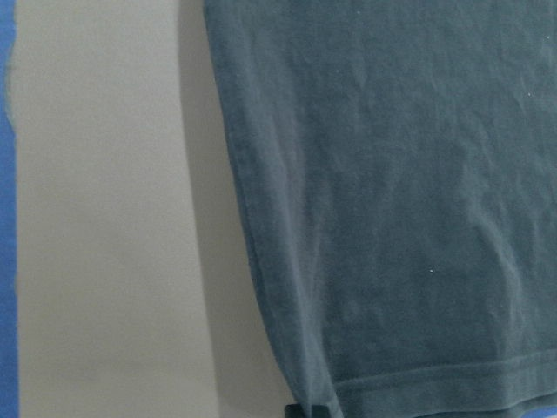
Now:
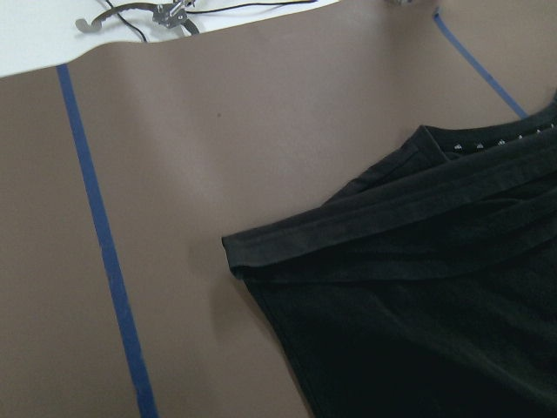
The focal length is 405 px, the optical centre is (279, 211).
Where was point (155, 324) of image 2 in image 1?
out of view
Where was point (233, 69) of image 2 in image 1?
out of view
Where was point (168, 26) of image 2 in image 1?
out of view
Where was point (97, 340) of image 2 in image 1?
out of view
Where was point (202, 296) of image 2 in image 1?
out of view
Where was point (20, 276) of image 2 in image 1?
out of view
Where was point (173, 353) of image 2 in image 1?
out of view
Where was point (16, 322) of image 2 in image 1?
out of view
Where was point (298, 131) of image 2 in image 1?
out of view
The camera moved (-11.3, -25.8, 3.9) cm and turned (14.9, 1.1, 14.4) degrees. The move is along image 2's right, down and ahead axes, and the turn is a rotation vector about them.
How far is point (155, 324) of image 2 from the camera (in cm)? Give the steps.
In image 1: out of view, so can't triangulate
Depth by eye ~ 23.7 cm
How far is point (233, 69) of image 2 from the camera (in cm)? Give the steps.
In image 1: out of view, so can't triangulate
Depth by eye ~ 34.7 cm
